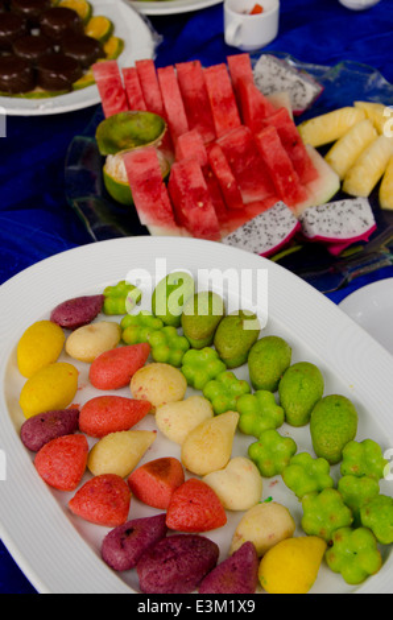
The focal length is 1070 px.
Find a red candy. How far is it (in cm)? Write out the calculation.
Pixel: (111, 414)
Edge pixels: (79, 421), (151, 405)
Apparent span = sqrt((151 - 79)^2 + (421 - 405)^2) = 74 px
True span ≈ 5.5 cm
Depth = focal length * true span / apparent span = 1070 * 5.5 / 74 = 79.5 cm
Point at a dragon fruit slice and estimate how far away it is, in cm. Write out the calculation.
Pixel: (265, 231)
Edge pixels: (227, 244), (296, 218)
Apparent span = sqrt((296 - 227)^2 + (244 - 218)^2) = 74 px
True span ≈ 6.7 cm
Depth = focal length * true span / apparent span = 1070 * 6.7 / 74 = 96.9 cm
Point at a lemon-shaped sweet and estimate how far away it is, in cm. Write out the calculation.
Pixel: (292, 565)
Edge pixels: (263, 587), (325, 542)
Apparent span = sqrt((325 - 263)^2 + (587 - 542)^2) = 77 px
True span ≈ 5.2 cm
Depth = focal length * true span / apparent span = 1070 * 5.2 / 77 = 72.3 cm
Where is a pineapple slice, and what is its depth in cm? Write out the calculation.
Pixel: (330, 125)
Edge pixels: (302, 137), (364, 112)
Apparent span = sqrt((364 - 302)^2 + (137 - 112)^2) = 67 px
True span ≈ 6.8 cm
Depth = focal length * true span / apparent span = 1070 * 6.8 / 67 = 108.6 cm
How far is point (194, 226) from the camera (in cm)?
100.0
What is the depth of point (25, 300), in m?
0.885
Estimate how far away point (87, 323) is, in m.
0.885
